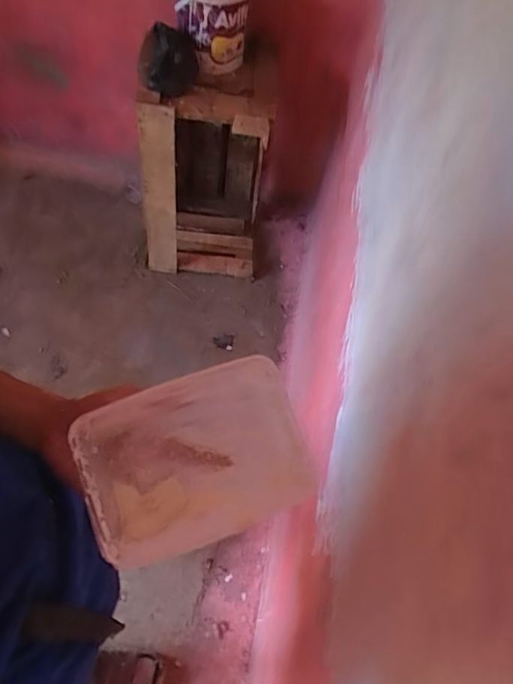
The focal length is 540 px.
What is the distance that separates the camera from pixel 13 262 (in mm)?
1719

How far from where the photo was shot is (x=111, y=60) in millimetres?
1552

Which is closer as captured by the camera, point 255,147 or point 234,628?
point 234,628

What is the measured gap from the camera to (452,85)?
2.184 feet

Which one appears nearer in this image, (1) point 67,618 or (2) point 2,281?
(1) point 67,618

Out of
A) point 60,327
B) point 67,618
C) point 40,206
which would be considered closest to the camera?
point 67,618

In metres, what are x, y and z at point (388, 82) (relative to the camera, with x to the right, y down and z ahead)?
(0.208, -0.408, 0.856)

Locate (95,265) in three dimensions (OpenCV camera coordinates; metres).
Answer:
(-0.508, -0.243, 1.718)

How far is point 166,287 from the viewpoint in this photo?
67.03 inches

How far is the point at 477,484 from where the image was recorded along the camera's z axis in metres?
0.323

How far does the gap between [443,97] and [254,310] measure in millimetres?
1062

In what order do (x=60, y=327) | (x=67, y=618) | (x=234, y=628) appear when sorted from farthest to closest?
1. (x=60, y=327)
2. (x=234, y=628)
3. (x=67, y=618)

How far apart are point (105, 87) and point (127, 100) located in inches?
3.51

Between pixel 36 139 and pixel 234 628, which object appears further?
pixel 36 139

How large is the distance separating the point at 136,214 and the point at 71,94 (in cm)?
41.5

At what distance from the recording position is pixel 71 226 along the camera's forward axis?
5.807 feet

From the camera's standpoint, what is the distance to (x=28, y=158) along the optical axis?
6.088ft

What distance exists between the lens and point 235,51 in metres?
1.333

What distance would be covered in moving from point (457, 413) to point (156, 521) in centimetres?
24.9

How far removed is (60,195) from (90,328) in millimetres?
508

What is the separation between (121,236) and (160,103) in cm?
57.8

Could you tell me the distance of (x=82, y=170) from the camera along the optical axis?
73.85 inches

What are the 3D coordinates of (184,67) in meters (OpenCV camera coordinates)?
(-0.173, -0.661, 1.312)
